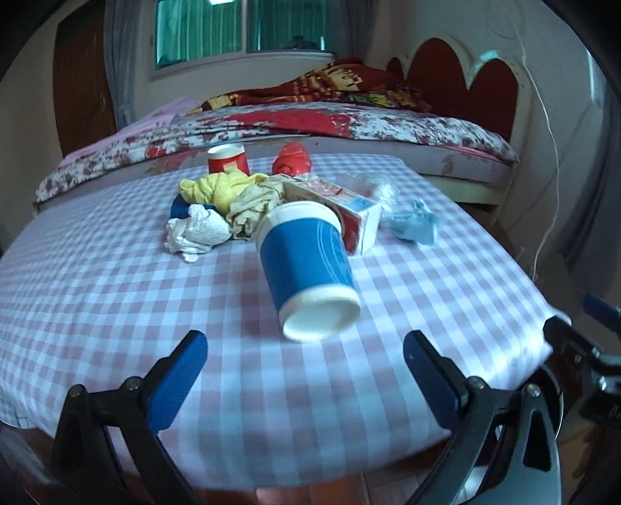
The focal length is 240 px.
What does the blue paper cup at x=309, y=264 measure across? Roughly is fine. approx. 0.06m
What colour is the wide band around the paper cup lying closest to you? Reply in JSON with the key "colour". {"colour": "blue"}
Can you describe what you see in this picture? A table with a checked cloth holds paper cups, crumpled cloths, a box and some plastic wrapping, with a bed and a window behind it and black gripper jaws in the foreground.
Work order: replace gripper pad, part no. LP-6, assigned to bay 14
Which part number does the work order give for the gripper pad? LP-6
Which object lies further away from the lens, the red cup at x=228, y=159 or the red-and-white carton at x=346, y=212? the red cup
